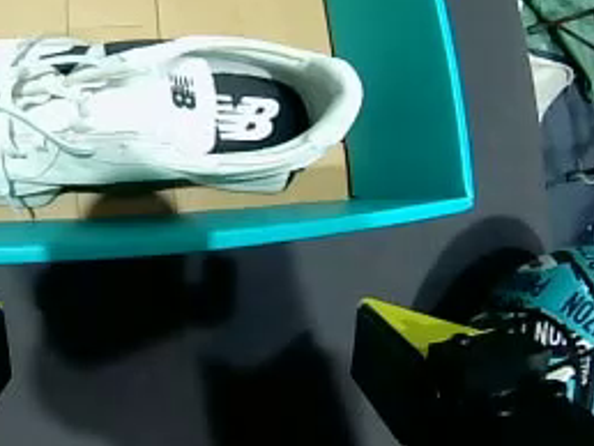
How much distance separates the camera from the spot at pixel [346, 196]? (in m) A rough figure will do. Digits only.
Answer:
0.39
How much distance separates the camera from the spot at pixel [201, 139]? (in m) A rough figure will do. Digits only.
Answer:
0.24
How much distance separates the camera from the spot at pixel [328, 79]? (in m) A rough figure will do. Digits only.
Answer:
0.25
How much distance separates the camera from the spot at pixel [579, 254]? (in m) A rough figure will do. Digits only.
Answer:
0.35
How much distance separates the camera from the spot at pixel [125, 125]? (in m) A rough figure will do. Digits only.
Answer:
0.23
